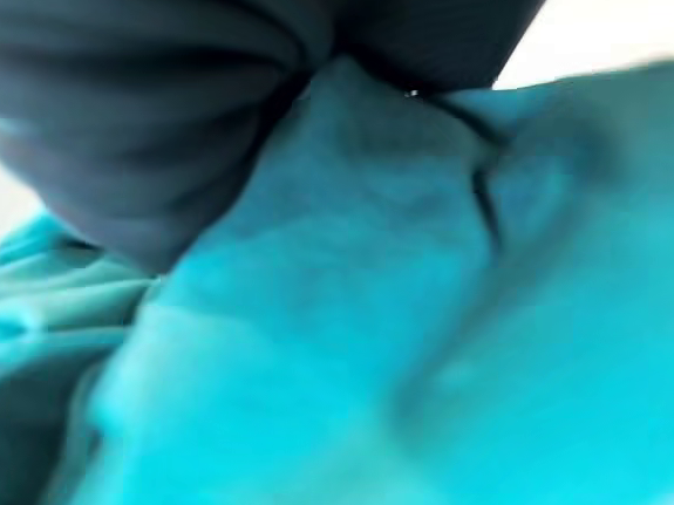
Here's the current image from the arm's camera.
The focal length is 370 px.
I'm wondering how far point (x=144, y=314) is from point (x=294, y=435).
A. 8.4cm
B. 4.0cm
B. 4.0cm
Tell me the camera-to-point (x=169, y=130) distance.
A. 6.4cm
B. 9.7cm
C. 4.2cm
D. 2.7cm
A. 6.4cm
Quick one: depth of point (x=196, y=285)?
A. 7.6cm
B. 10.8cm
A. 7.6cm
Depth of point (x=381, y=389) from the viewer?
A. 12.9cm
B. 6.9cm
B. 6.9cm
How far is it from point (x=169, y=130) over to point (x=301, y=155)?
2.8cm
